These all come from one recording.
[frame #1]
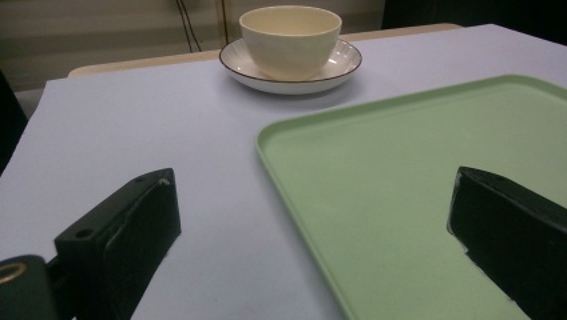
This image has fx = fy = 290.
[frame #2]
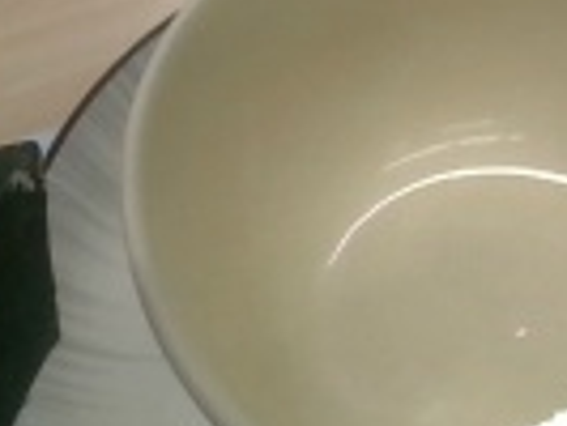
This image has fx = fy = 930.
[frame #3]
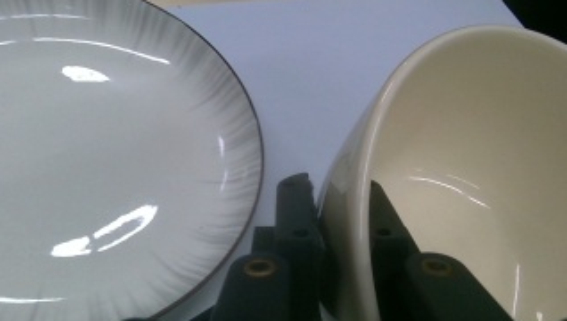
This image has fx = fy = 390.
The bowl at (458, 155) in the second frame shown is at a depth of 0.191 m.
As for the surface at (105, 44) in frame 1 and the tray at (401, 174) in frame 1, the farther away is the surface at (105, 44) in frame 1.
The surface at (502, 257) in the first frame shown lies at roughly 0.073 m from the camera.
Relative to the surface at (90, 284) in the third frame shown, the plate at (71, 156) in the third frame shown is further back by 0.028 m.
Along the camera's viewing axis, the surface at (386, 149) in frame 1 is 0.269 m out.
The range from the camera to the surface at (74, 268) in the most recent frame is 0.160 m.
